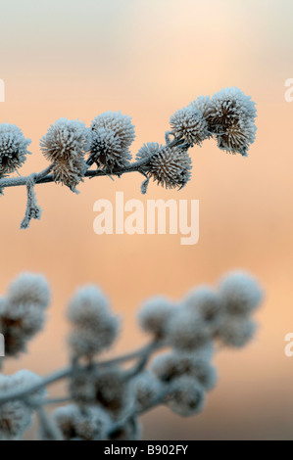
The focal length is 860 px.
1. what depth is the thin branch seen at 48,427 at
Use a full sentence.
The thin branch seen at 48,427 has a depth from the camera of 45.3 centimeters.
